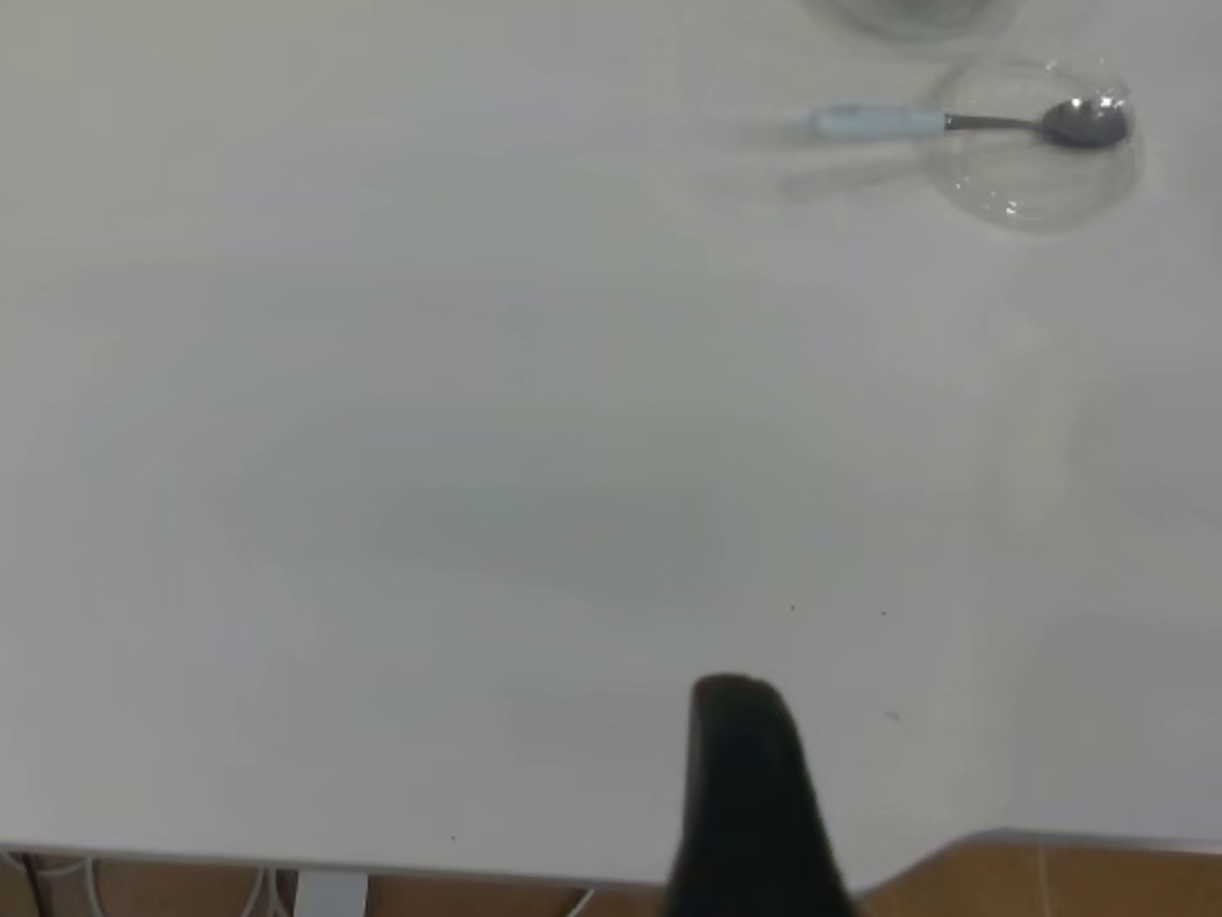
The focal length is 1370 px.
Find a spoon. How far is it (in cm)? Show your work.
Pixel: (1079, 122)
Edge pixels: (810, 123), (1131, 123)
Size in pixels = 1131 - 810 = 321 px
Physical size: about 12.9 cm
Depth = focal length * physical size / size in pixels = 1370 * 12.9 / 321 = 55.1 cm
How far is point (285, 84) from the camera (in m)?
0.58
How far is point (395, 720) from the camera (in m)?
0.47
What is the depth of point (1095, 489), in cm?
50.0
